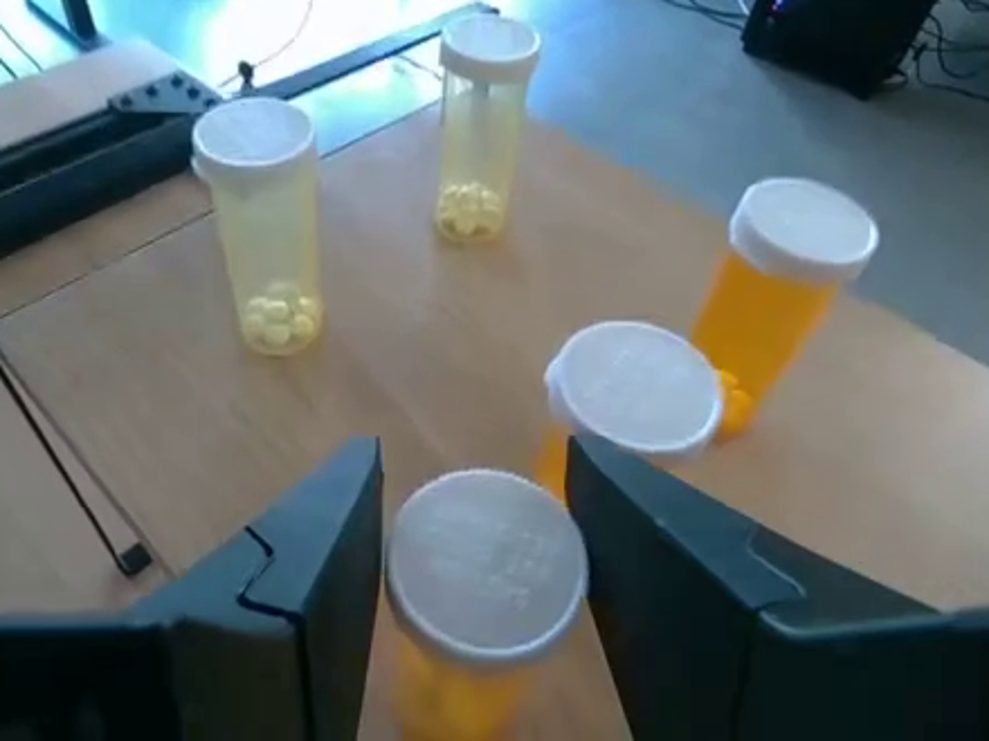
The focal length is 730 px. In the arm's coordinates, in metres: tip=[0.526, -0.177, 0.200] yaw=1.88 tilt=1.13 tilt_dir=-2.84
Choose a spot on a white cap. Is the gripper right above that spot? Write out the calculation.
White cap: at (486, 566)
Going straight down, the gripper lands at: (464, 616)
Gap right in the picture ≈ -0.002 m
Gap up in the picture ≈ -0.022 m, after correcting for the viewing angle (in raw pixels, the point is above the landing spot)
Picture right, in the arm's axes = (cos(yaw), sin(yaw)) = (cos(1.88), sin(1.88)) = (-0.304, 0.953)
Picture up, in the arm's axes = (-sin(yaw), cos(yaw)) = (-0.953, -0.304)
Move = gap right × picture right + gap up × picture up = -0.002 × (-0.304, 0.953) + (-0.022) × (-0.953, -0.304) = (0.022, 0.005) m
New position = tip + move = (0.526, -0.177) + (0.022, 0.005) = (0.548, -0.172) m
Length of the move = √(0.022² + 0.005²) = 0.023 m
Lined up (within 0.02 m)? 0.023 ≥ 0.02, so no
